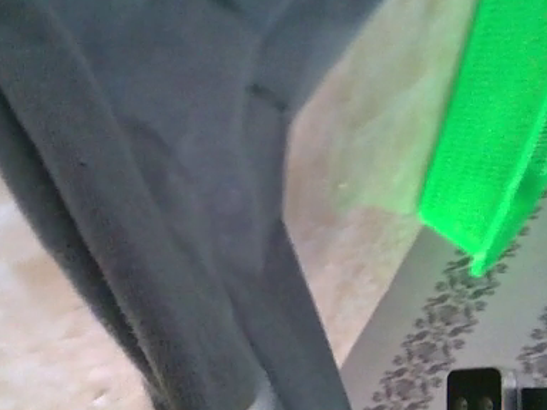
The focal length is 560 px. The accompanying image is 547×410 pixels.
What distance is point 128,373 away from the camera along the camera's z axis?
0.33m

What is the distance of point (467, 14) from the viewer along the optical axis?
563 mm

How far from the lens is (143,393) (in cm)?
35.6

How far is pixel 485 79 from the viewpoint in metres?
0.57

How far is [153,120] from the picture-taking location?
249mm

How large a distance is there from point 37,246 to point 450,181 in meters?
0.50

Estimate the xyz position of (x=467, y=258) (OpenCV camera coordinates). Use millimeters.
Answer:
(270, 76, 815)

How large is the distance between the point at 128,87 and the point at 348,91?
224 mm

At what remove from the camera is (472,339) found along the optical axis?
77.7 centimetres

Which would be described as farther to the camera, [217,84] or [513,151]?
[513,151]

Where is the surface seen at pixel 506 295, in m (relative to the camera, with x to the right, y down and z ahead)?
(0.311, 0.123, 0.784)

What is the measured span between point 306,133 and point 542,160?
520 millimetres

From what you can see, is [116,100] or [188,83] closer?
[116,100]

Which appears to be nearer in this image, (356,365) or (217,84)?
(217,84)

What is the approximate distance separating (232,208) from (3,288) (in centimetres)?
13.3

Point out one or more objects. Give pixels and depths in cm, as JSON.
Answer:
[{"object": "wrists", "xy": [134, 110], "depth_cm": 23.8}]

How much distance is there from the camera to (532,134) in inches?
21.49

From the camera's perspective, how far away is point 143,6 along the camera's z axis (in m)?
0.23
